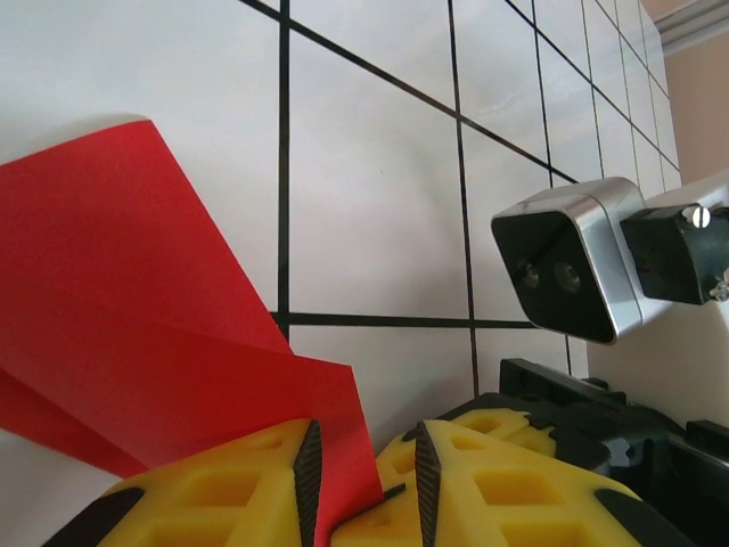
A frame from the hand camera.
Need the camera-distance difference: the point at (x=570, y=319) minus the point at (x=293, y=487).
=> 0.065 m.
The folded paper at (x=148, y=308) — depth?
=> 0.104 m.
In the actual world, the point at (x=41, y=352) is how far from the folded paper at (x=148, y=308)?
=> 0.024 m.
